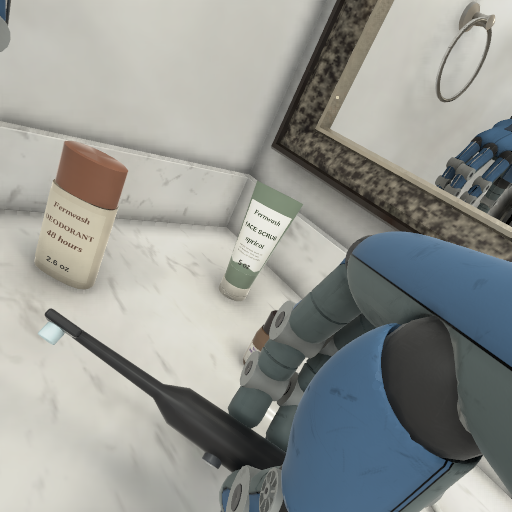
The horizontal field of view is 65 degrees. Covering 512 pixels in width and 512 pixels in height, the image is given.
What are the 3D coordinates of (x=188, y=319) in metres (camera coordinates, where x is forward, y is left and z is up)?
(0.445, 0.075, -0.070)

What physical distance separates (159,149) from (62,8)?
0.661 feet

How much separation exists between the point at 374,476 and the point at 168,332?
32.5 centimetres

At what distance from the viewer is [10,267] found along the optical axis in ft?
1.30

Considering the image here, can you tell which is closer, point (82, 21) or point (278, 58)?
point (82, 21)

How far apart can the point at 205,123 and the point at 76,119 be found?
0.18 metres

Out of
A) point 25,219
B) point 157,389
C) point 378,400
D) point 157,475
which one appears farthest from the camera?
point 25,219

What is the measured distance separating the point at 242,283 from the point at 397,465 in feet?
1.33

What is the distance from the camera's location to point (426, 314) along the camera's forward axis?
0.392 feet

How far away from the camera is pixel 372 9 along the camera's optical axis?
530mm

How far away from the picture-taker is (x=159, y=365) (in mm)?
367

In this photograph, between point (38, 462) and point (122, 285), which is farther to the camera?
point (122, 285)

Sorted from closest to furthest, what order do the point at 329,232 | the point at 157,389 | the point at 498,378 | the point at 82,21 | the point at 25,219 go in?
the point at 498,378, the point at 157,389, the point at 82,21, the point at 25,219, the point at 329,232

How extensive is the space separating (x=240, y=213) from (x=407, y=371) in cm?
60.9

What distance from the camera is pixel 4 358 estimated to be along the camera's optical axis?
306 mm

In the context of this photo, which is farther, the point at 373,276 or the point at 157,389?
the point at 157,389

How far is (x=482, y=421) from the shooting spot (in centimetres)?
8.7

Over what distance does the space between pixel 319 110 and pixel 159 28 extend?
0.786ft

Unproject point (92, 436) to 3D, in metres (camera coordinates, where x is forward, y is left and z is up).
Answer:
(0.282, 0.115, -0.127)

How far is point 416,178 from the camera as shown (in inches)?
19.27

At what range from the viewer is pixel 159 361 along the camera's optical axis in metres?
0.37

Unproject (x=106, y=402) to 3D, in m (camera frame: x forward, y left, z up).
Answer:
(0.311, 0.116, -0.113)

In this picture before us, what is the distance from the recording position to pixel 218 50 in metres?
0.55
